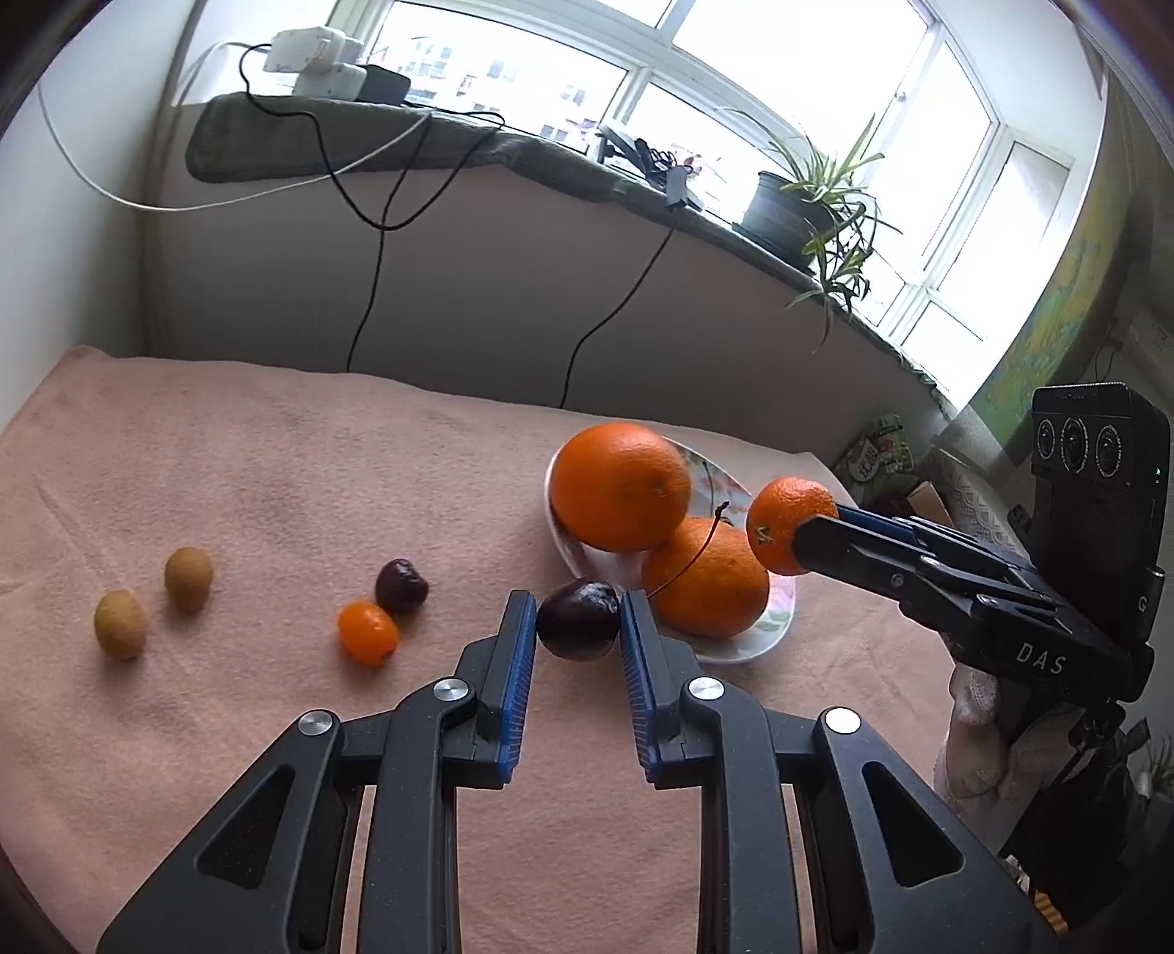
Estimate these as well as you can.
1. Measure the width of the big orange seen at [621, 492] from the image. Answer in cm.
Probably around 6.7 centimeters.
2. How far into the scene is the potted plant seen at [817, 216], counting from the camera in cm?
About 44.0 centimeters.
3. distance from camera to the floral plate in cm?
That's 33.0 centimeters.
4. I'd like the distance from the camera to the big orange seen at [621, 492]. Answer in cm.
It's about 19.4 centimeters away.
